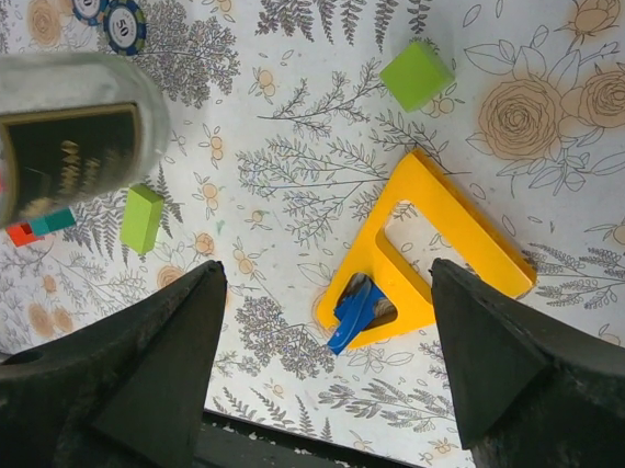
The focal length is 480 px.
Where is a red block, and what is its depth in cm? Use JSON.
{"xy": [23, 237], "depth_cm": 42.6}
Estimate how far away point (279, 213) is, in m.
0.323
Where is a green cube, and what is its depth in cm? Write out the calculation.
Pixel: (417, 76)
Edges: (393, 93), (438, 58)
Size in pixels = √((438 − 393)² + (93 − 58)²) = 57 px
Real size ≈ 2.7 cm
Depth = focal length × real size / size in pixels = 480 × 2.7 / 57 = 22.7 cm
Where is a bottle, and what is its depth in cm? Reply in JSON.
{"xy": [4, 136], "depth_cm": 20.3}
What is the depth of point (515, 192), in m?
0.251
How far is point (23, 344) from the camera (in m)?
0.528
